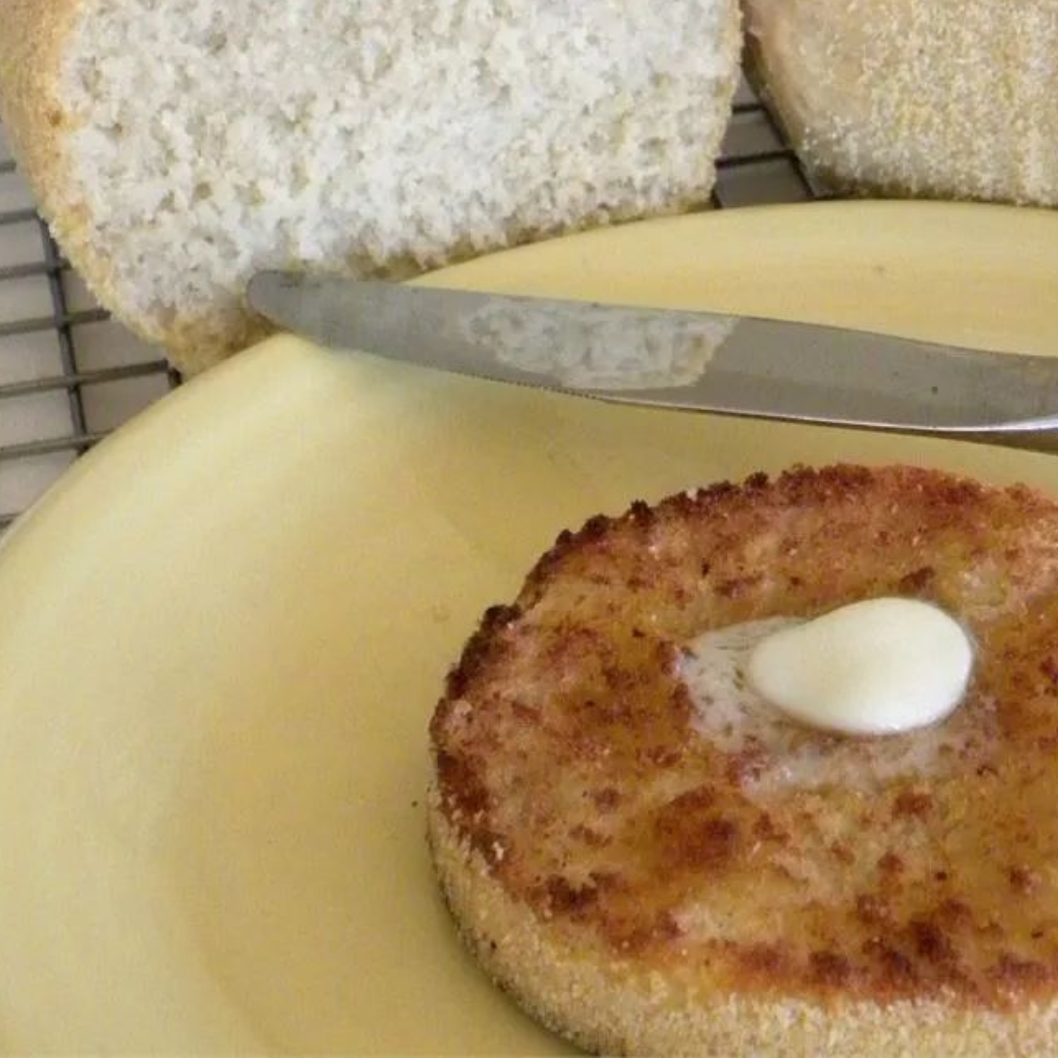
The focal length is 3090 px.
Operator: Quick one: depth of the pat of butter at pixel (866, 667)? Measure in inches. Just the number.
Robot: 11.8
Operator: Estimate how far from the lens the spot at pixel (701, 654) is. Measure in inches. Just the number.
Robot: 12.2
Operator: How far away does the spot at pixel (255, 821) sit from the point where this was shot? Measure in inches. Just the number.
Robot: 12.3
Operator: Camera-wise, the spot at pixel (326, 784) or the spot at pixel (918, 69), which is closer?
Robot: spot at pixel (326, 784)
